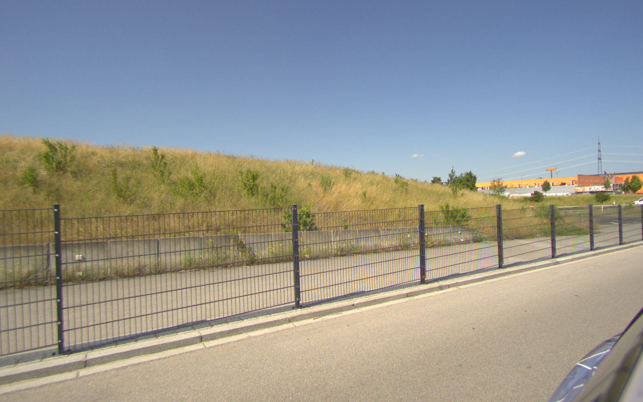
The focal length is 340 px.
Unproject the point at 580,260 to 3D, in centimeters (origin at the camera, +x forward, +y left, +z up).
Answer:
(839, -640, -142)

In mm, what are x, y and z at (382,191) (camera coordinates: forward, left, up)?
(20544, -3722, 549)

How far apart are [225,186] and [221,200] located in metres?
2.18

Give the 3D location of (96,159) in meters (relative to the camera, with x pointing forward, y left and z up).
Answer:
(15.74, 10.65, 1.90)

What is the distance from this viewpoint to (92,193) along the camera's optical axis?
12567mm

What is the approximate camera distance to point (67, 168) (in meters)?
13.6

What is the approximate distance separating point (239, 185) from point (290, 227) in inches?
208

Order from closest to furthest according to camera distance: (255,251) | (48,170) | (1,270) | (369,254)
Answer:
(1,270)
(255,251)
(369,254)
(48,170)

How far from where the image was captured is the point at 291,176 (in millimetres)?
21185

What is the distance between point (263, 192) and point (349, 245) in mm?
5820

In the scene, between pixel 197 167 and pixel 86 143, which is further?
pixel 86 143

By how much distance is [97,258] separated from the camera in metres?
7.22

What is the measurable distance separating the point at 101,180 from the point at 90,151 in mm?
4438

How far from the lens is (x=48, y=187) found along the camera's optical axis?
11846 millimetres

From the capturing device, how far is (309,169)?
2597 centimetres

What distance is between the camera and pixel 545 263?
783 cm

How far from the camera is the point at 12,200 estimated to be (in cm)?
1090

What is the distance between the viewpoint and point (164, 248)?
7.95m

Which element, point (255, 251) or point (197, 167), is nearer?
point (255, 251)

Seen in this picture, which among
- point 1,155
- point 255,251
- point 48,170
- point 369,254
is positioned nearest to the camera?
point 255,251

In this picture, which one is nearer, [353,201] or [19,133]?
[353,201]

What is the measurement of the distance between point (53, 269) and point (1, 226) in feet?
15.7

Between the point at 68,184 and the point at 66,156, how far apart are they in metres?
2.38
